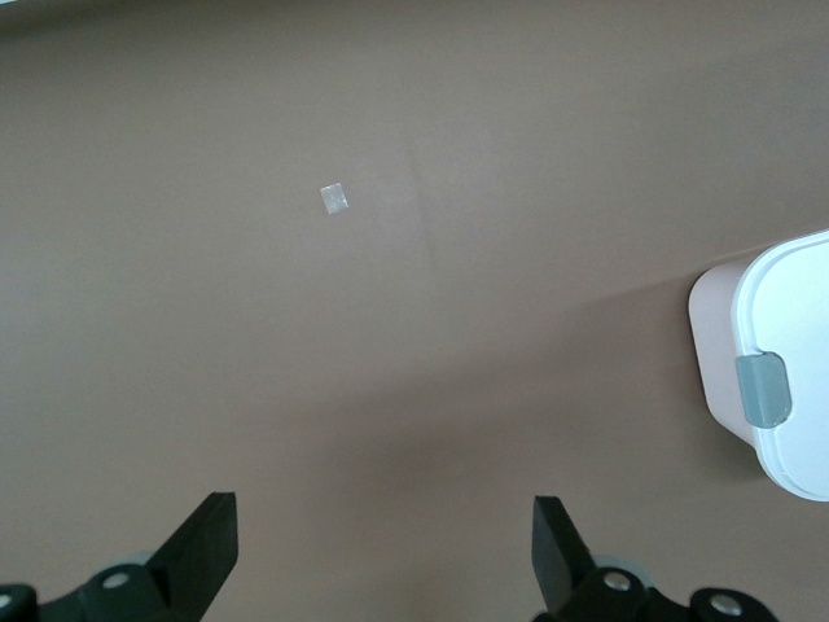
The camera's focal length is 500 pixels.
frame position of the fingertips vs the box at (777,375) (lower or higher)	Lower.
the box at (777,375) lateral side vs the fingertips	Right.
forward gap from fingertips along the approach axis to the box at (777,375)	0.266 metres.
